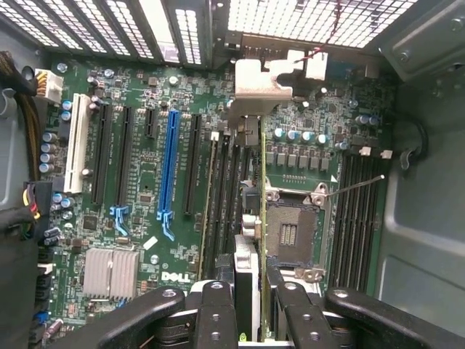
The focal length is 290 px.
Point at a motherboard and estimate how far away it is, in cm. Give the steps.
Position in the image: (150, 174)
Edges: (53, 197), (340, 207)
Size in the image = √((340 - 53)² + (207 - 197)²) = 287 px
True size ≈ 26.1 cm
Distance from the camera = focal length · true size / size in the image = 290 · 26.1 / 287 = 26.4 cm
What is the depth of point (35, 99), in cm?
24.1
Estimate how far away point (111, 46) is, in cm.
23.0
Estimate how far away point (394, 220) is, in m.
0.27
